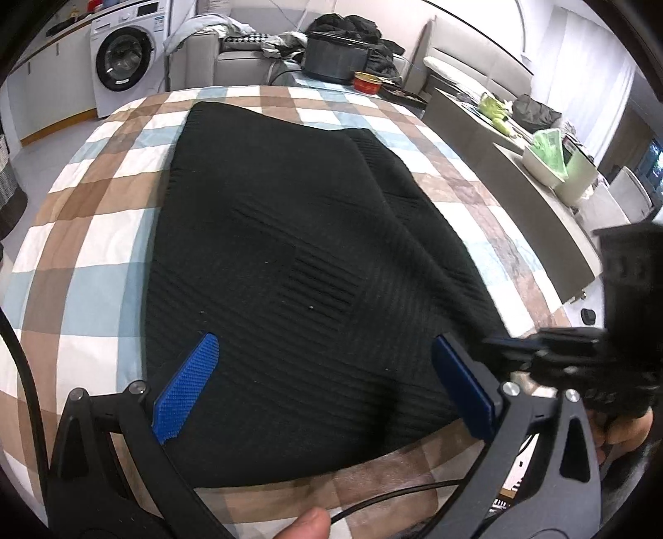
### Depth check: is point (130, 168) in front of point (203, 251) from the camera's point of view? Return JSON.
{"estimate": false}

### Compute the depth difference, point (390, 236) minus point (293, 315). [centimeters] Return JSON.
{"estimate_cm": 5.4}

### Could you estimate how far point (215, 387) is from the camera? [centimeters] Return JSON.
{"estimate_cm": 12.0}

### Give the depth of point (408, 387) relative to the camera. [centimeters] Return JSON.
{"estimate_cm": 14.3}

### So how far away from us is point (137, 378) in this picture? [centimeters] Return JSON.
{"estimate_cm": 12.4}

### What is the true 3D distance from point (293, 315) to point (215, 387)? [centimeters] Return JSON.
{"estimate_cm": 6.7}

